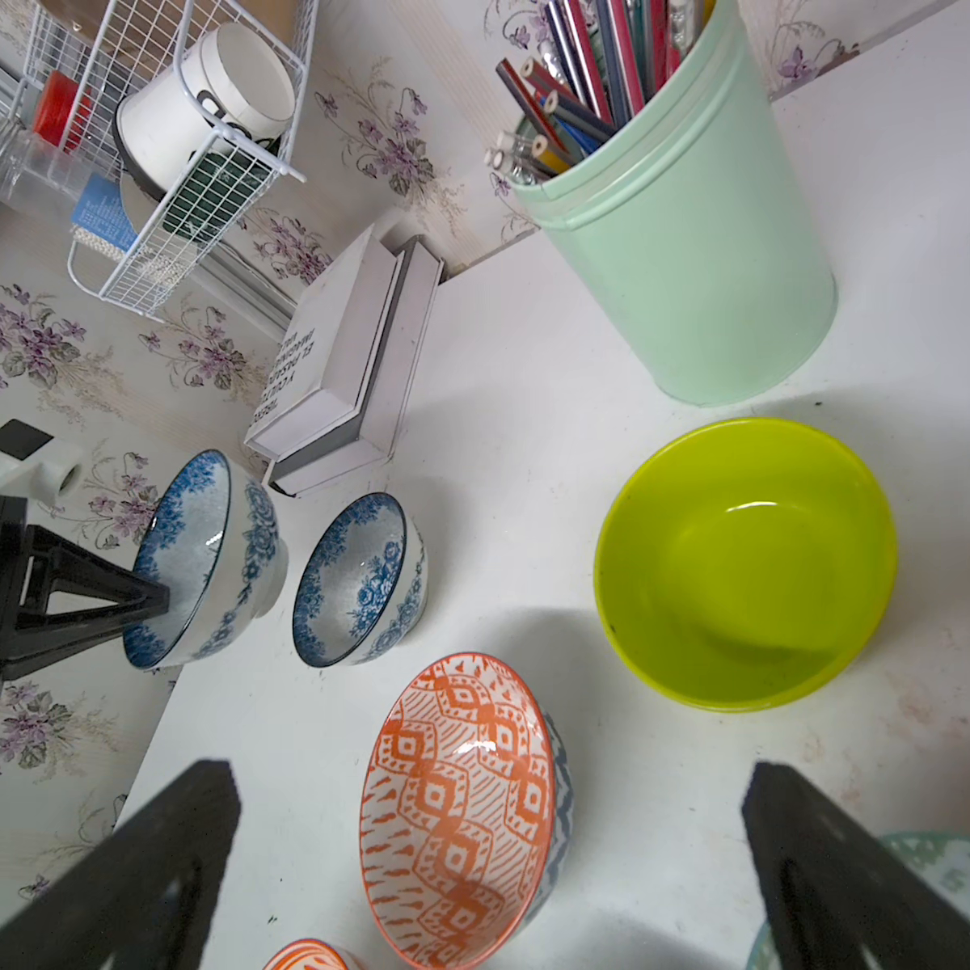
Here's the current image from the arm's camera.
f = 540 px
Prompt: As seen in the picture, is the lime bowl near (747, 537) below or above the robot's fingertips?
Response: above

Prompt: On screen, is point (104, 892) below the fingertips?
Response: yes

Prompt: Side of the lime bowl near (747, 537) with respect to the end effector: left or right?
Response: right

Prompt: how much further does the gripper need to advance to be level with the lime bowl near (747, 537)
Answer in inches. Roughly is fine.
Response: 6

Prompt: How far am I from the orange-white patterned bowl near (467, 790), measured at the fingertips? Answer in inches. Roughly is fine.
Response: 8

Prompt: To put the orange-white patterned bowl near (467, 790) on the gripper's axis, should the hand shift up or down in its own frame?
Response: down

